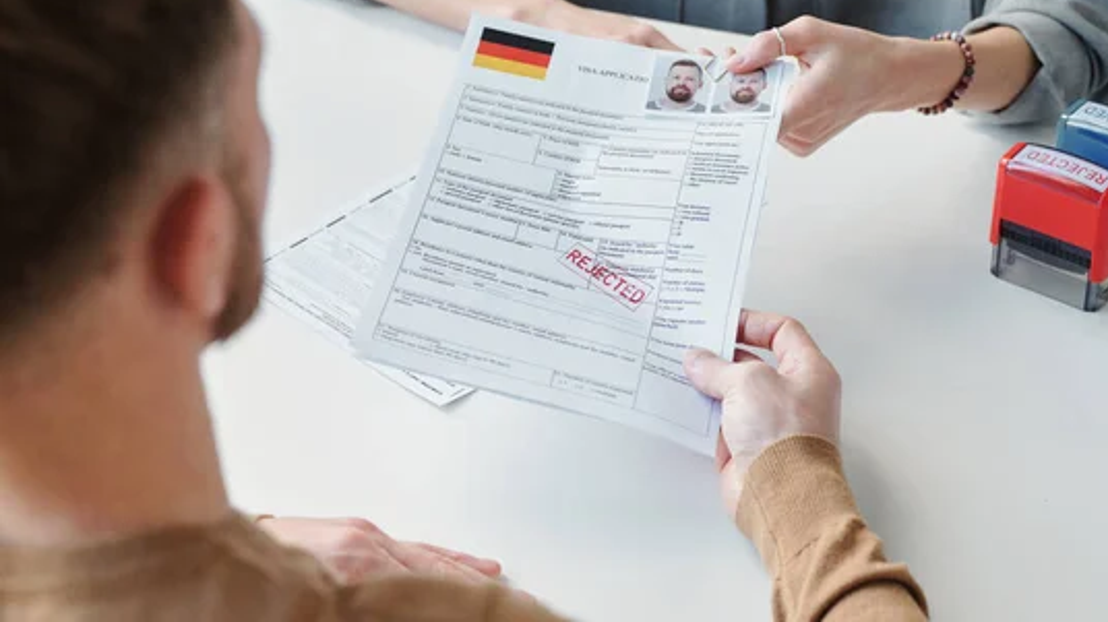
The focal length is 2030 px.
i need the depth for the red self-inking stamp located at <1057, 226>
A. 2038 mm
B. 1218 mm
B
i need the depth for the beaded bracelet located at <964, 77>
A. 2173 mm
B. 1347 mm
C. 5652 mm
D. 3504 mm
B
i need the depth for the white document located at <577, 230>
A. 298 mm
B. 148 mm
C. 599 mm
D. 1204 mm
D
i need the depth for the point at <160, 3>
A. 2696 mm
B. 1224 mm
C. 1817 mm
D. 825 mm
D
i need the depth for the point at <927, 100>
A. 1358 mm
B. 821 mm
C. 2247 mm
A
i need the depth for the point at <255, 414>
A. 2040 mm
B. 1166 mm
B
